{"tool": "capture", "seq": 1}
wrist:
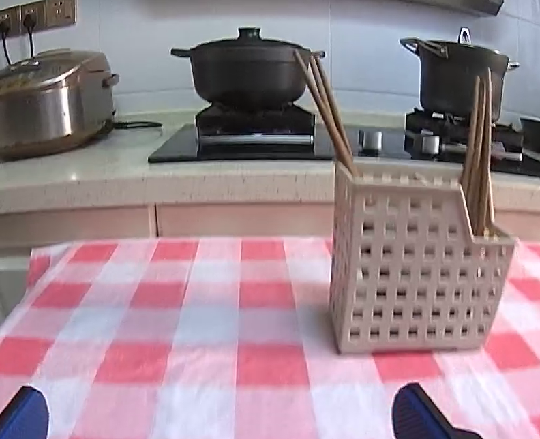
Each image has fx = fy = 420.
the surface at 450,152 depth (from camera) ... 29.5 inches
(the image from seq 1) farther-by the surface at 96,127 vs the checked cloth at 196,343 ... 18.9 inches
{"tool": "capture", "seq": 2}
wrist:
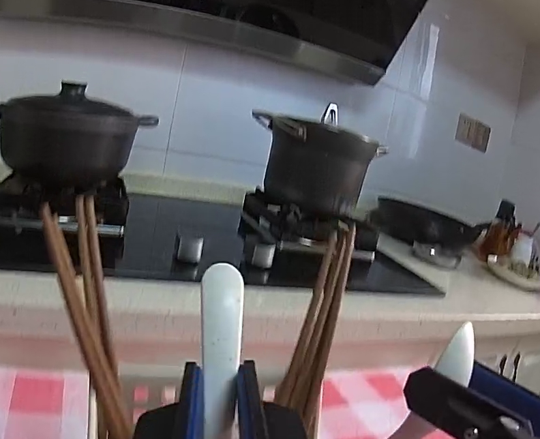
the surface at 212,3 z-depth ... 31.0 inches
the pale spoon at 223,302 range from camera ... 4.8 inches
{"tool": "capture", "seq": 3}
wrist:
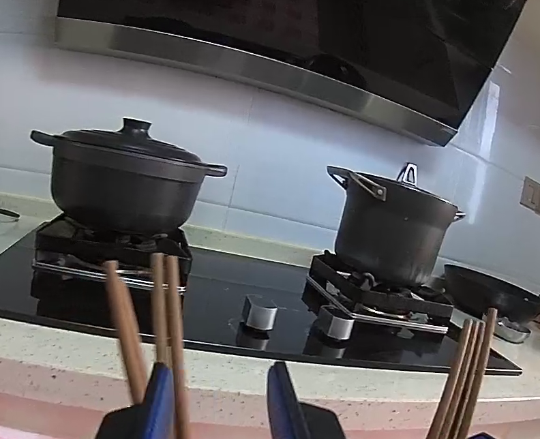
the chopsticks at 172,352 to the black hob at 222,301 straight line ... 16.0 inches
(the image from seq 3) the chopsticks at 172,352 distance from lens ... 6.4 inches
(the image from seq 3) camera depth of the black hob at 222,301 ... 22.2 inches
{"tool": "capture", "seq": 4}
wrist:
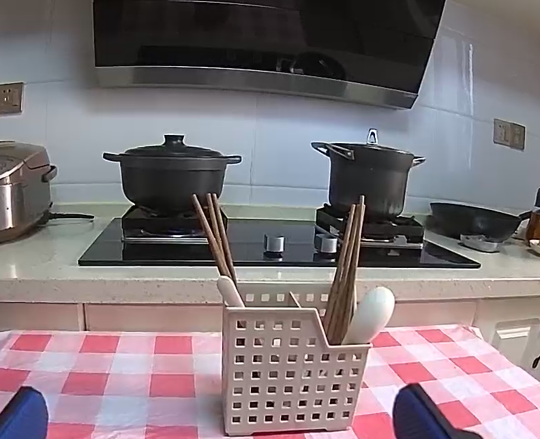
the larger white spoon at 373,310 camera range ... 15.5 inches
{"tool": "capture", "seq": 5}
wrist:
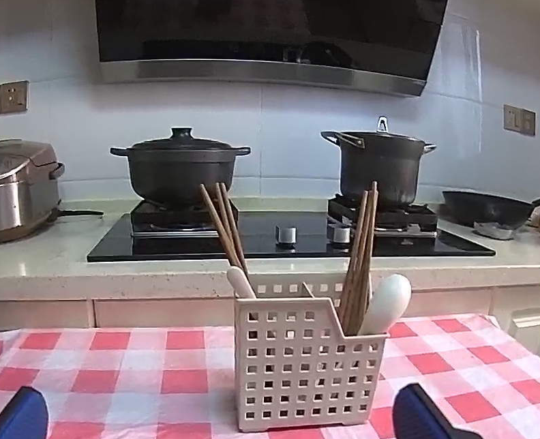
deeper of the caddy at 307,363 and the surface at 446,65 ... The surface at 446,65
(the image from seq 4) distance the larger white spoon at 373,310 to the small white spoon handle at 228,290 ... 5.6 inches
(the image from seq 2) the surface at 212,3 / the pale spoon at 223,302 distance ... 32.4 inches
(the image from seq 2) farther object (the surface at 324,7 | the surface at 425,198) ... The surface at 425,198
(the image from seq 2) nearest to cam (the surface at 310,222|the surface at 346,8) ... The surface at 310,222
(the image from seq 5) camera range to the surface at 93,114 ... 42.9 inches
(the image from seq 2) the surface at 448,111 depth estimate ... 49.3 inches
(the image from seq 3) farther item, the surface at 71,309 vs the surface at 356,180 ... The surface at 356,180
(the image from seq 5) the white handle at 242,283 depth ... 15.9 inches
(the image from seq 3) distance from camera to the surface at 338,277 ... 27.1 inches
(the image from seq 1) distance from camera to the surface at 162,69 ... 41.0 inches
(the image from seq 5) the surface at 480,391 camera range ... 18.1 inches
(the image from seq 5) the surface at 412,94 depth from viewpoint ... 46.1 inches
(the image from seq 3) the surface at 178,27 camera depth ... 28.6 inches
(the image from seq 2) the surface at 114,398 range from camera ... 8.0 inches
